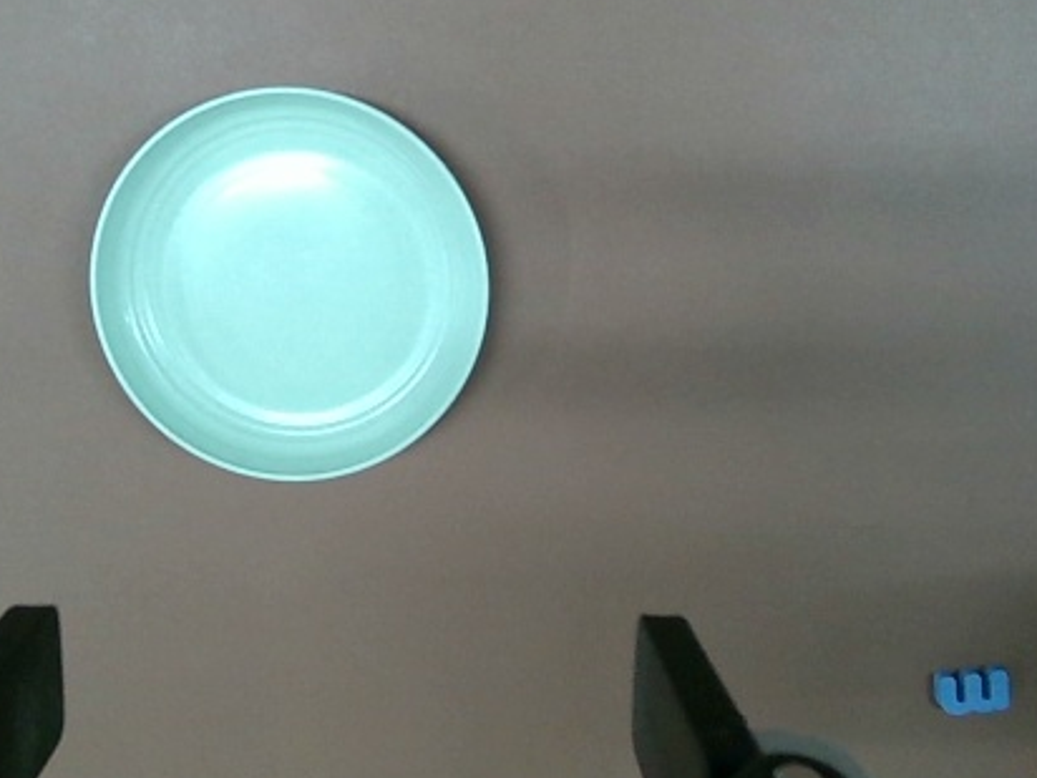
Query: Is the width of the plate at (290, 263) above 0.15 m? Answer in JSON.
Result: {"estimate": true}
